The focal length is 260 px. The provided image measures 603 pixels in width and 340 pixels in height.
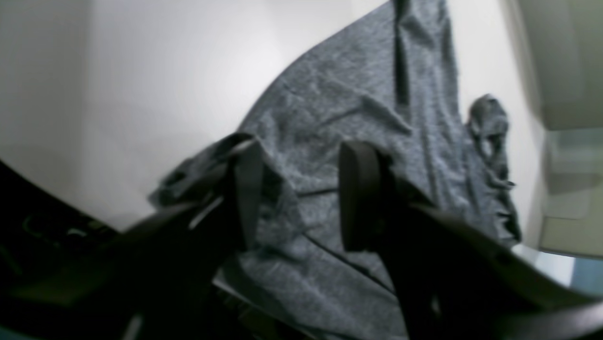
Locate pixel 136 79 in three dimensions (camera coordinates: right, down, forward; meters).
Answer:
(-0.096, -0.053, 0.153)

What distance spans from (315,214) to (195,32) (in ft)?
0.509

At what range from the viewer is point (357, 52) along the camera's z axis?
10.20 inches

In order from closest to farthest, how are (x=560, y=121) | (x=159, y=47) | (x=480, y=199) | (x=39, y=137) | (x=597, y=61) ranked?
(x=39, y=137)
(x=159, y=47)
(x=480, y=199)
(x=597, y=61)
(x=560, y=121)

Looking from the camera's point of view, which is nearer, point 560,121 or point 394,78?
point 394,78

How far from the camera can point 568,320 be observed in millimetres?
42

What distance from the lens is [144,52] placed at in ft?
0.510

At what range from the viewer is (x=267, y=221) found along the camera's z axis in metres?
0.192

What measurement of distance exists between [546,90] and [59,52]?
0.924 metres

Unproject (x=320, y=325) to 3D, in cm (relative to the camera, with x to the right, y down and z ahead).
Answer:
(1.7, 13.3, 22.0)

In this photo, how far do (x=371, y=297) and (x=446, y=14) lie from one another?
367 millimetres

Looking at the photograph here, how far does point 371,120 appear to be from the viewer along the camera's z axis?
0.270 m

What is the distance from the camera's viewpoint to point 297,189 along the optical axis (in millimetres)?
205

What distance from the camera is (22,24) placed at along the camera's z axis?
0.126 meters

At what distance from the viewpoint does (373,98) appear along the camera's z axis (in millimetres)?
260

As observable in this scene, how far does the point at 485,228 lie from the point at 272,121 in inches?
17.63

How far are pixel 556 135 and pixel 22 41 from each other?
1.125 metres

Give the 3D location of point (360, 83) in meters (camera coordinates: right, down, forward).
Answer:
(0.060, -0.087, 0.265)

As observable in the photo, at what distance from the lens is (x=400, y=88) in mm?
301

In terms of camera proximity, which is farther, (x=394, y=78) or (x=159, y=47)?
(x=394, y=78)

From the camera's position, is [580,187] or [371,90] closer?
[371,90]

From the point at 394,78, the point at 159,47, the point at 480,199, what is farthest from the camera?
the point at 480,199

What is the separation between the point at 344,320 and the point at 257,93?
8.34 inches
